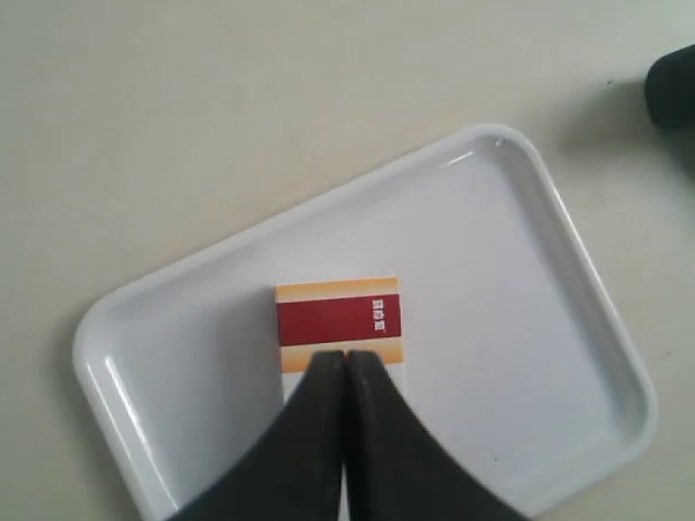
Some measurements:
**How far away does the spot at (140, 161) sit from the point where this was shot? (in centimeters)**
29.5 cm.

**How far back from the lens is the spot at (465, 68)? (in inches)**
12.4 in.

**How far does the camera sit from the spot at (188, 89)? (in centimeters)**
29.9 cm.

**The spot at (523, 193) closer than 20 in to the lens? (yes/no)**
Yes.

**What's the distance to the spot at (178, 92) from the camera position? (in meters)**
0.298 m.

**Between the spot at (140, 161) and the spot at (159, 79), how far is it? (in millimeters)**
45 mm.

